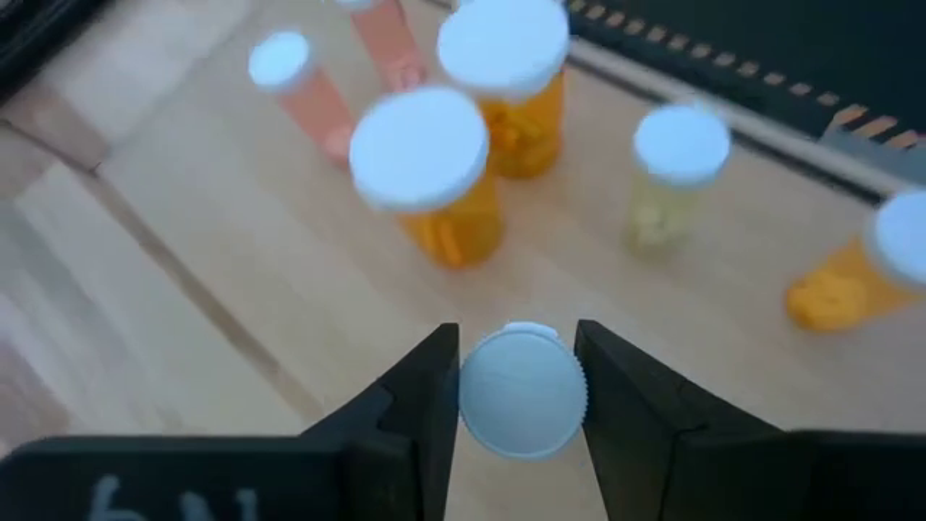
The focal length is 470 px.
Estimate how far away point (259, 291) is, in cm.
22.1
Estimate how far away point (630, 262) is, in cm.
18.9
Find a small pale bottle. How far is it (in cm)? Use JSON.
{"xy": [683, 135], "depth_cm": 13.7}
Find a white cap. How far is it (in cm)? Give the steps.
Position in the image: (523, 377)
Edge pixels: (482, 342), (562, 446)
Size in the image = sqrt((562 - 482)**2 + (446 - 342)**2) = 131 px
True size ~ 2.4 cm
Depth = focal length * true size / size in the image = 470 * 2.4 / 131 = 8.6 cm
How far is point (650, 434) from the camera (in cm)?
6.7
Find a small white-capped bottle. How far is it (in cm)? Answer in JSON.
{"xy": [287, 73], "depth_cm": 18.0}
